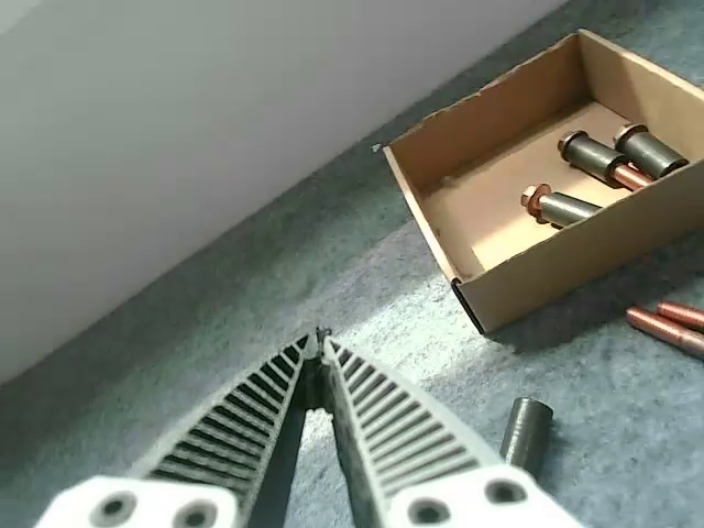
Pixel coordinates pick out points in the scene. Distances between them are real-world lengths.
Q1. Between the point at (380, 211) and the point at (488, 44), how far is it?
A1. 0.205 meters

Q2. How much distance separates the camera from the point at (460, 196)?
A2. 0.363 meters

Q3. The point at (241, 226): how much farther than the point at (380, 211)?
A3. 0.104 meters

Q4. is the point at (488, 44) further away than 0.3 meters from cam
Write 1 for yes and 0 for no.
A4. 1

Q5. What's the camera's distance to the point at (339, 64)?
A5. 0.445 meters

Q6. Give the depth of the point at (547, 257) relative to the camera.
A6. 0.248 meters

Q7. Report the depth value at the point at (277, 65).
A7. 0.433 meters

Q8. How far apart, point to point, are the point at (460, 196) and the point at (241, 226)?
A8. 0.244 meters

